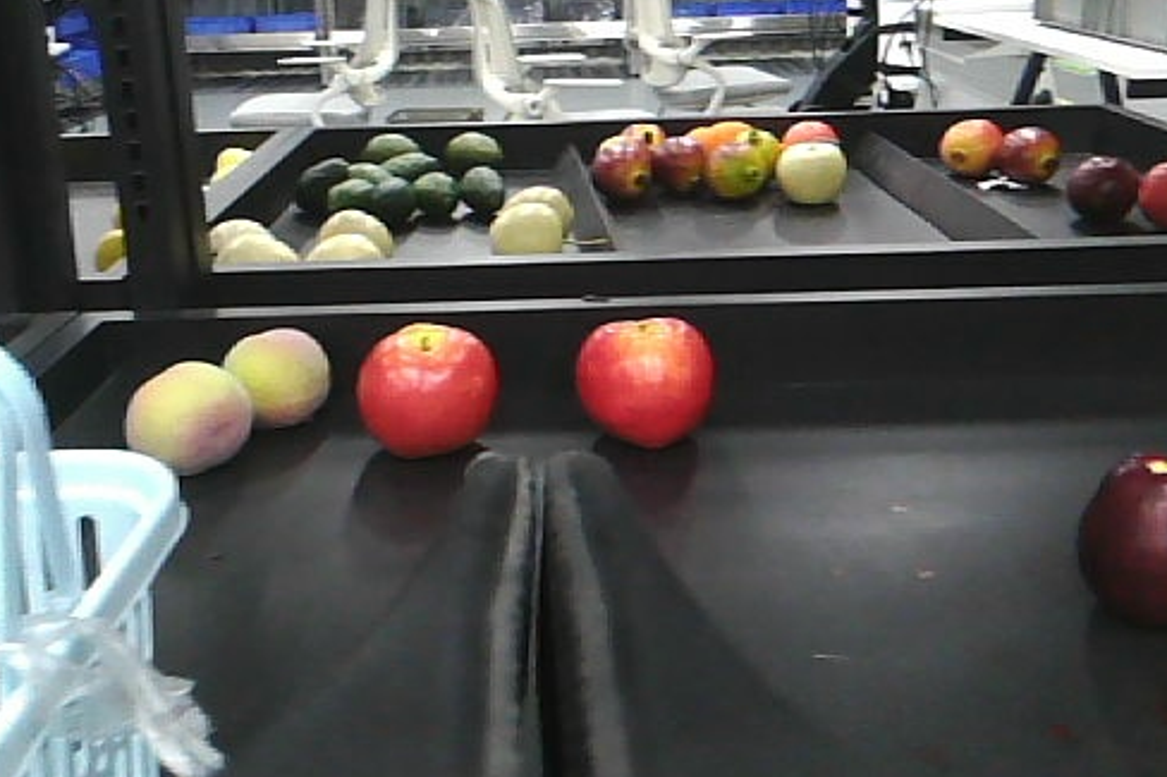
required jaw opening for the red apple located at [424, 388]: 3.8 in
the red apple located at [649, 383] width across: 3.8 in
